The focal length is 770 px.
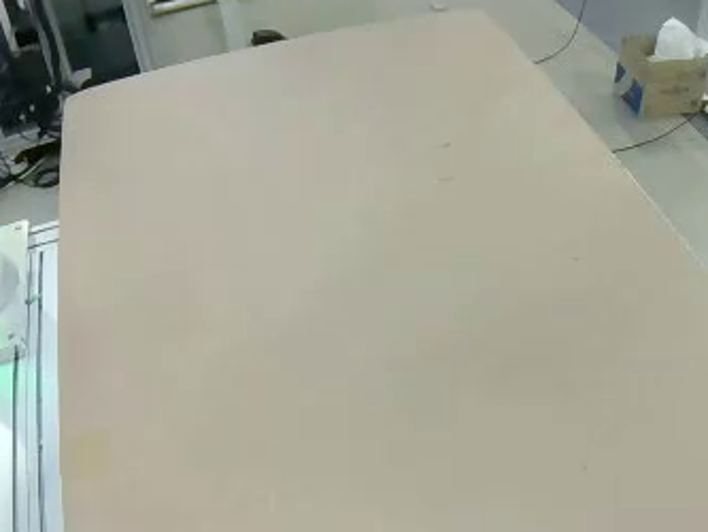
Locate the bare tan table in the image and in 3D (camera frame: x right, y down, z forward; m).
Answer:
[392,341], at (0.032, 0.063, 0.637)

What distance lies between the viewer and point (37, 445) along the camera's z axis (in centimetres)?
75.9

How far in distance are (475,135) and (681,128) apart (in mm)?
1827

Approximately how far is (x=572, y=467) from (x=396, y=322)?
0.20 meters

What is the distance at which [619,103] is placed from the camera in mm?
2480

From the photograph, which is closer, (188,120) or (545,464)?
(545,464)

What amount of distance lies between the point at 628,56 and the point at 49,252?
203.9 centimetres

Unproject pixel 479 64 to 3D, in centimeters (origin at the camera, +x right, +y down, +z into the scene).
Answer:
(16.1, -26.2, 95.6)

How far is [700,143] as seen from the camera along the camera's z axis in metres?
2.30

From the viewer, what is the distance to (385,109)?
2.940 feet

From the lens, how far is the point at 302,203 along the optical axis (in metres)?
0.78

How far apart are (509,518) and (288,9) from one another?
2.99 m

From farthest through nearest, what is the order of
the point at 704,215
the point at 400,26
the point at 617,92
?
the point at 617,92 → the point at 704,215 → the point at 400,26

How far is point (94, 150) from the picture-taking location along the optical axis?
893 millimetres

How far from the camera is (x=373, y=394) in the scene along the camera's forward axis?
597mm

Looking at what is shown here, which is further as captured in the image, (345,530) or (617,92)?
(617,92)

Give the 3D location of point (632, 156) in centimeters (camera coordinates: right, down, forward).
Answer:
(86.4, -35.7, 225.7)

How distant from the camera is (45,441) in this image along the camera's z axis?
76.4cm
